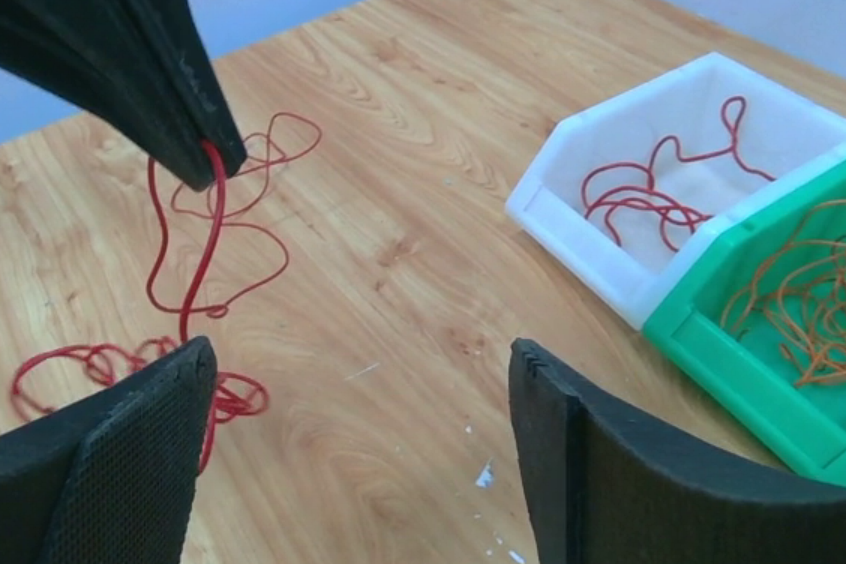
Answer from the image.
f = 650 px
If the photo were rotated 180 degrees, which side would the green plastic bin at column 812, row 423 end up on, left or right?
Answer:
left
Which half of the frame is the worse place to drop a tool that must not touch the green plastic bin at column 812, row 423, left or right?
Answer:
right
